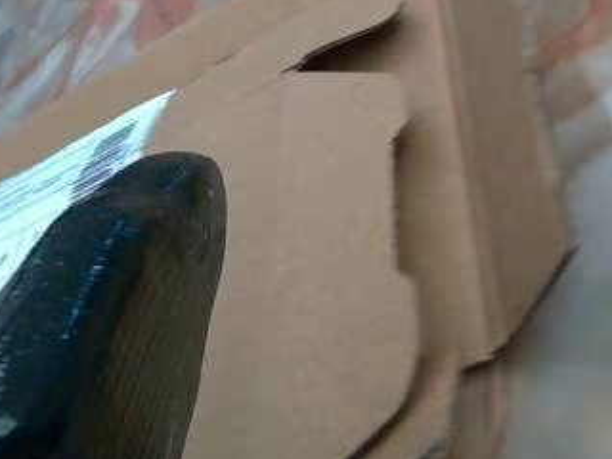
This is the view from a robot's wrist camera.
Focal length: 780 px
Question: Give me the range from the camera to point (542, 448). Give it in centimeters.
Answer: 10.7 centimeters.

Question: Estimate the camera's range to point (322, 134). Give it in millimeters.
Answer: 162 millimeters.

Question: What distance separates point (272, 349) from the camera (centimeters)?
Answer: 13.9 centimeters.

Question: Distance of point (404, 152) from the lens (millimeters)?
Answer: 153 millimeters.

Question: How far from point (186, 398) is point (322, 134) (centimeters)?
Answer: 8.5 centimeters.

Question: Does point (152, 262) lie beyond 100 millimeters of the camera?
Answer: No.

